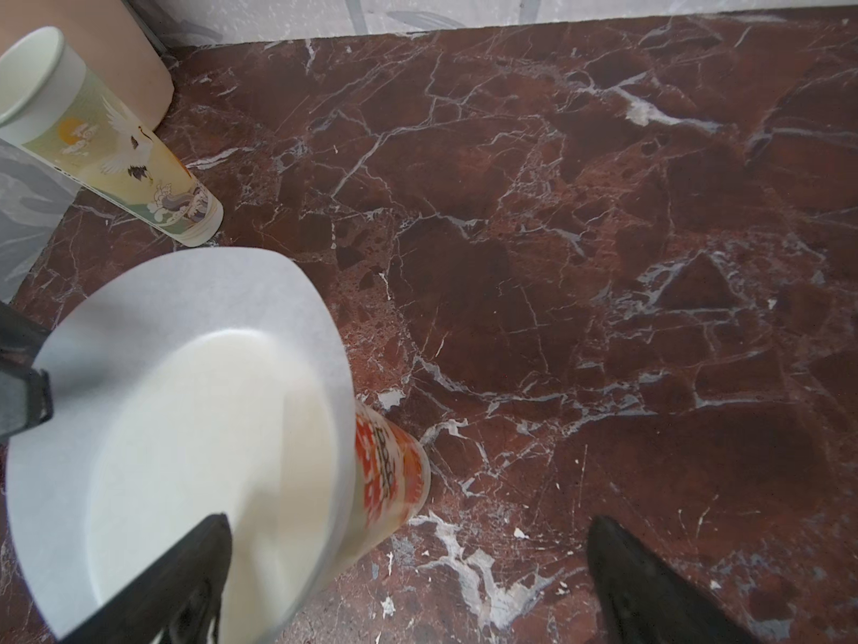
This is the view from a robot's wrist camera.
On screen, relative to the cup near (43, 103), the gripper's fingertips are lower.
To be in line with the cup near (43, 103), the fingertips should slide 25.2 centimeters to the left.
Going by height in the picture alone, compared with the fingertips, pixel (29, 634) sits lower.
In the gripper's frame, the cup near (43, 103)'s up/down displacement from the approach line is 10.4 centimeters up.
